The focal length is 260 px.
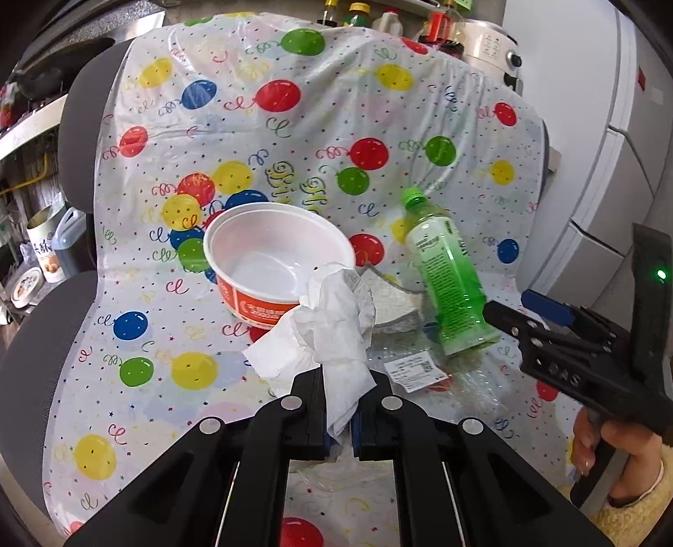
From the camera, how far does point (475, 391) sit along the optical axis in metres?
0.236

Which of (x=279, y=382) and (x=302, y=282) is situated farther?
(x=302, y=282)

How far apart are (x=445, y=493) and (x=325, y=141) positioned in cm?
31.0

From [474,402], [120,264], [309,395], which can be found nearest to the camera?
[309,395]

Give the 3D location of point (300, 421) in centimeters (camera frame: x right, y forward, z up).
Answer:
(-1.1, 6.9, -4.4)

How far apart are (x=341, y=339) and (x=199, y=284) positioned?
25.5 centimetres

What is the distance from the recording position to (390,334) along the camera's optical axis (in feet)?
0.926

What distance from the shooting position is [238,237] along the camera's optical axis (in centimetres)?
27.9

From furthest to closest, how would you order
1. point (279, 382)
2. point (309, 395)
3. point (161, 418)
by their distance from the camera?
1. point (161, 418)
2. point (279, 382)
3. point (309, 395)

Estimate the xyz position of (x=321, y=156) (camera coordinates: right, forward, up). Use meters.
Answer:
(-0.017, 0.282, 0.136)

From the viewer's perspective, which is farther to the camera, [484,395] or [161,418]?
[484,395]

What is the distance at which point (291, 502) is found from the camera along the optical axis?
0.422ft

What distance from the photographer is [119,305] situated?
0.797 ft

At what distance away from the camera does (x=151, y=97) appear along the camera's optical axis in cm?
20.4

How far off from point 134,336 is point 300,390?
25.2 centimetres

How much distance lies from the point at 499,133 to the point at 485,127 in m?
0.031

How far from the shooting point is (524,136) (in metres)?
0.306

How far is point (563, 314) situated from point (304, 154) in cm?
30.9

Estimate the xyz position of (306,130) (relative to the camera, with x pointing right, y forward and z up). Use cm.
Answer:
(-3.4, 25.9, 15.9)

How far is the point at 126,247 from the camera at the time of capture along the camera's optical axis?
261 mm

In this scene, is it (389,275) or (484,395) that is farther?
(389,275)

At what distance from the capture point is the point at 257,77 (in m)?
0.218

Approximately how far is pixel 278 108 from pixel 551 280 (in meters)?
0.653
